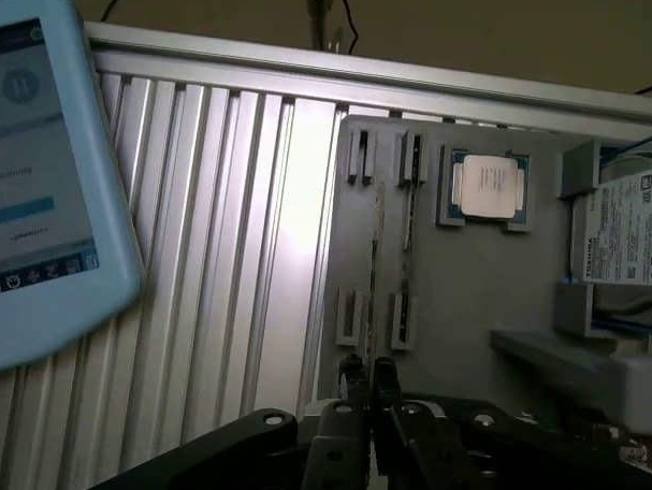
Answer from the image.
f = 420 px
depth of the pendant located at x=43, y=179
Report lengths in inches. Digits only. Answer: 10.4
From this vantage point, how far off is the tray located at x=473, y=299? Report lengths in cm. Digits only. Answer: 29.2
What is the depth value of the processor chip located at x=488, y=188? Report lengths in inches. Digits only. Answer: 11.2
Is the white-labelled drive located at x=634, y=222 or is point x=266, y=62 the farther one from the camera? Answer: point x=266, y=62
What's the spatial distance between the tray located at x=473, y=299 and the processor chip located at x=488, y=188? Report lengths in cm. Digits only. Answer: 7.7
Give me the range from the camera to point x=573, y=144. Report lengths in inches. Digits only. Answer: 11.9
